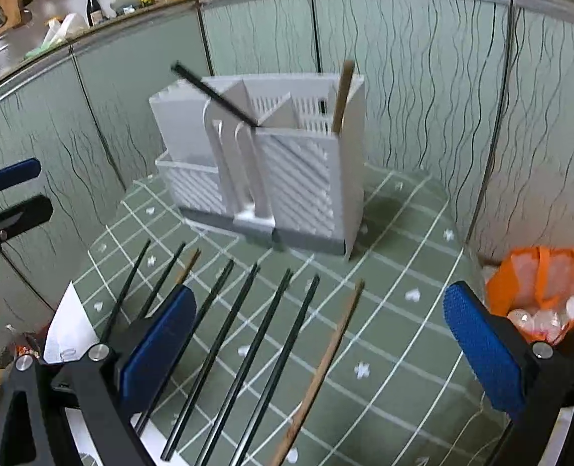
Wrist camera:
What's the as-the-crow-flies distance from pixel (141, 262) to pixel (104, 38), in millimeters? Just the number.
687
How far away from the viewer does pixel (104, 38) sit, in millimeters? Just the number.
619
What's the camera's distance to pixel (216, 12), in millimeters? Just the number.
765
What depth does the camera see pixel (141, 262) at, in millimeters? Just the number.
395
Looking at this photo, what's the depth of pixel (166, 123), in millimeters? Just the number.
332
Could you estimate how far pixel (94, 4) is from the camera, in millimeters? Just the number.
857
Can you tell how far pixel (569, 297) is from the camera, in millimeters? Just the number.
435
